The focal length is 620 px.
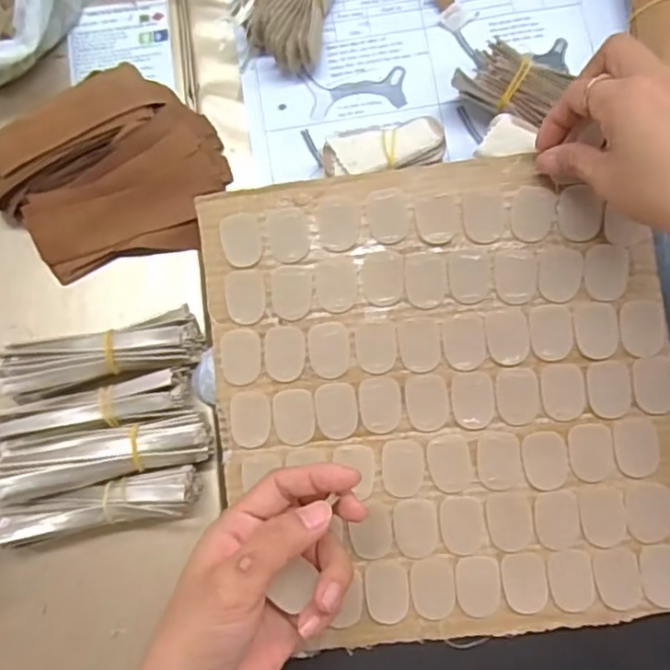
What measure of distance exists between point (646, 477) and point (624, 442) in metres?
0.02

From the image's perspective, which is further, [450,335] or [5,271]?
[5,271]

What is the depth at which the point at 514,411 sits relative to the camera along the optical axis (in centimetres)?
37.3

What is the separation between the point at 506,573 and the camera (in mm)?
361

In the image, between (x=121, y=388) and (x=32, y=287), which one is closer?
(x=121, y=388)

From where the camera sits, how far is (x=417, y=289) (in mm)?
386

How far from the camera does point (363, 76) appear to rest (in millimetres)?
448

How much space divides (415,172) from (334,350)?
0.412ft

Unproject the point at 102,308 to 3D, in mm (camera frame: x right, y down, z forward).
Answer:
(-158, -18, 425)

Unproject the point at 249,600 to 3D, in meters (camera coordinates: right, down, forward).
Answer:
(-0.037, 0.116, 0.267)

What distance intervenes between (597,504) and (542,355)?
0.09m

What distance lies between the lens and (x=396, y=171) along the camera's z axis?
1.306ft

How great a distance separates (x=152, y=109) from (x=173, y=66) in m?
0.06

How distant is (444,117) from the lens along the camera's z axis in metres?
0.44

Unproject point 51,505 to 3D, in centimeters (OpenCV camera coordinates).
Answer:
(-17.5, 10.6, 38.4)

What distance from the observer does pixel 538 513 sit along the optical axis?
1.192 ft

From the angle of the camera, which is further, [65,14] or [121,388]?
[65,14]

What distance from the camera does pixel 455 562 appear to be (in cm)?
36.5

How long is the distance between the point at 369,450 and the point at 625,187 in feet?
0.67

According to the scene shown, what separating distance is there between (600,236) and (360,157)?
0.16 meters

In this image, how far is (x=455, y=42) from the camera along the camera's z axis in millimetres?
447
